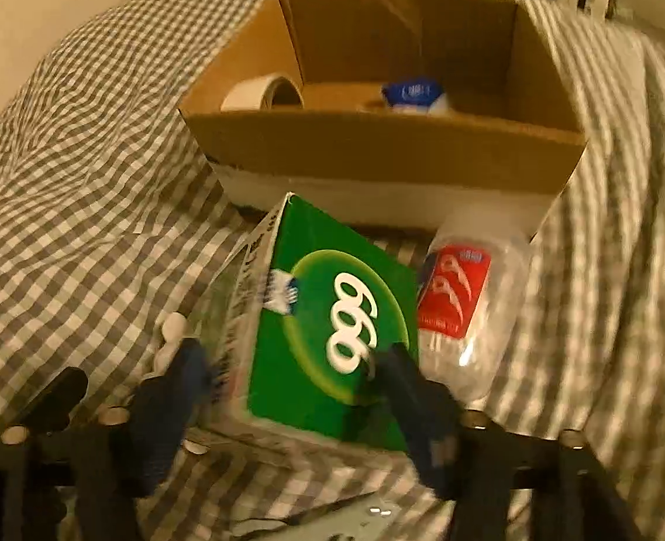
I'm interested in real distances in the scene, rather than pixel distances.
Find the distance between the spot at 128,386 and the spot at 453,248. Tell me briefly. Estimated: 20.8 centimeters.
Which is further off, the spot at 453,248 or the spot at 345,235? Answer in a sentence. The spot at 453,248 lies farther out.
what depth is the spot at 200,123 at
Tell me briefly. Estimated at 17.3 centimeters.
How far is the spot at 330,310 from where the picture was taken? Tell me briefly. Somewhere near 11.7 centimeters.
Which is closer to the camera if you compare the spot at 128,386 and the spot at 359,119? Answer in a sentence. The closer one is the spot at 359,119.
